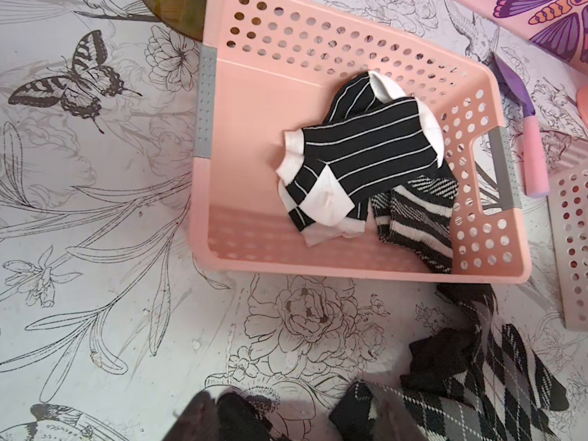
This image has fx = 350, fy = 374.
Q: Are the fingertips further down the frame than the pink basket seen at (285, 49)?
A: Yes.
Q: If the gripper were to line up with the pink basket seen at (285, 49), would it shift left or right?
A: Easy: left.
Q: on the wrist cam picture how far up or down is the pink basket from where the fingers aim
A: Shift 6.6 cm up to line up.
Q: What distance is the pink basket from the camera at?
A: Around 33.2 cm.
